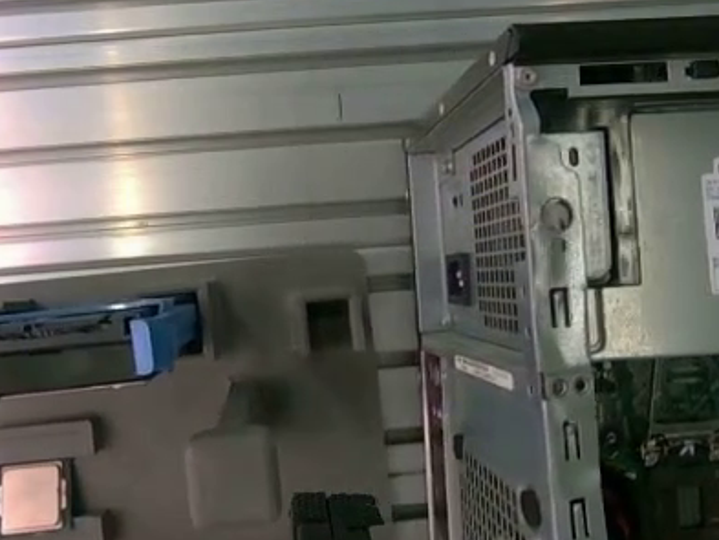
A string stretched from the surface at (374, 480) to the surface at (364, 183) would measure fifteen centimetres.
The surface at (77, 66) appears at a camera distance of thirty-seven centimetres.
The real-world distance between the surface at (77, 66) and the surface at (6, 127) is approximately five centimetres.
